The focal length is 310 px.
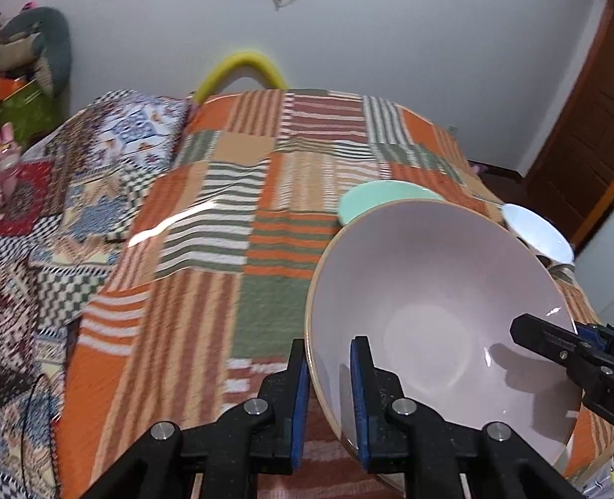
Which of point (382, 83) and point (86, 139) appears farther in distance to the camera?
point (382, 83)

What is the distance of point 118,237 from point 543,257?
0.651 metres

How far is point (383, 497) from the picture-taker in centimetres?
17.2

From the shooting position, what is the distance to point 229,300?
0.309 meters

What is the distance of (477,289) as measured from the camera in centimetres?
17.2

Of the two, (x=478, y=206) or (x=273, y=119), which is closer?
(x=478, y=206)

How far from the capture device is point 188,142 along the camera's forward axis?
0.612m

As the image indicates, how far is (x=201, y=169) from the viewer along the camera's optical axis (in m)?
0.535

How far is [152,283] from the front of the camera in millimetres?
341

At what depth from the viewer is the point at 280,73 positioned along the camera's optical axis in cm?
133.7

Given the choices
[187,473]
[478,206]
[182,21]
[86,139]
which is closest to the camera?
[187,473]

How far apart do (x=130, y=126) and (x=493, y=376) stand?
74.0cm

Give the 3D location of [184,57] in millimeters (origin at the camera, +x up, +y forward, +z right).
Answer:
(896, 1159, -585)

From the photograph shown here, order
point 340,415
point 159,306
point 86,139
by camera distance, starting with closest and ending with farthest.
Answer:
1. point 340,415
2. point 159,306
3. point 86,139

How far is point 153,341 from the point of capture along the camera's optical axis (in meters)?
0.277

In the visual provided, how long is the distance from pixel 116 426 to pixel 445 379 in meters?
0.275

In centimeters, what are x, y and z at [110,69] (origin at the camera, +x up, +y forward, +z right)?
(86.6, 107.3, -95.5)

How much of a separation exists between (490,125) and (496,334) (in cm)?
215.0

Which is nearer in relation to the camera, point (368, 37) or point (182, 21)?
point (182, 21)

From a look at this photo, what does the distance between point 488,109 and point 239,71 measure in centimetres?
155.7

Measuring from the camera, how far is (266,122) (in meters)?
0.678

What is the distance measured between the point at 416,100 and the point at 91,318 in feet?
5.923

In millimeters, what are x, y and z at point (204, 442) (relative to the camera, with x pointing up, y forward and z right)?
(-50, 67, -29)
